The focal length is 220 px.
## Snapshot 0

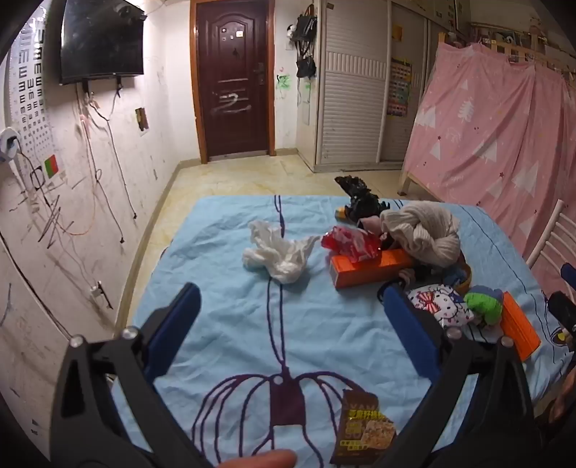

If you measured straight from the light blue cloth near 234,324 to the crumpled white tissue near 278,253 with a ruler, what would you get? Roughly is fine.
9 cm.
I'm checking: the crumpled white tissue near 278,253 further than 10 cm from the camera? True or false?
True.
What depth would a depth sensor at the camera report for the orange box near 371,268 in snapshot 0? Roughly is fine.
21 cm.
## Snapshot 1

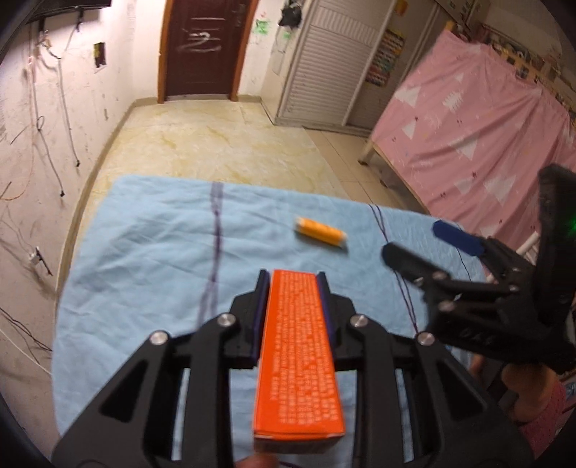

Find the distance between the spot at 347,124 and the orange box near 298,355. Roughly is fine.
255 cm.
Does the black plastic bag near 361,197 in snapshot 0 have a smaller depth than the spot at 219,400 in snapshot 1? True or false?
False.
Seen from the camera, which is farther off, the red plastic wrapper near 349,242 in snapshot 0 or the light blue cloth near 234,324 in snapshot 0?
The red plastic wrapper.
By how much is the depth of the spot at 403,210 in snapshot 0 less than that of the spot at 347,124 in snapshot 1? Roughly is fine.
198 cm.
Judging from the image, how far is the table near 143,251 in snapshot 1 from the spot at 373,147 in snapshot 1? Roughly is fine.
191 cm.
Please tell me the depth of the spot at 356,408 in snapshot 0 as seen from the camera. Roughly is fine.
12 cm.
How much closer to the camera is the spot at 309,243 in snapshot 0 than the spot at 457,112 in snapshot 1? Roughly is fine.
77 cm.
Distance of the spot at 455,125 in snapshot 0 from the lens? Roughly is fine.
114 cm.
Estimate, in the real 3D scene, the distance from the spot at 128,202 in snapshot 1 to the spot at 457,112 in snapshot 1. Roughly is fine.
172 cm.
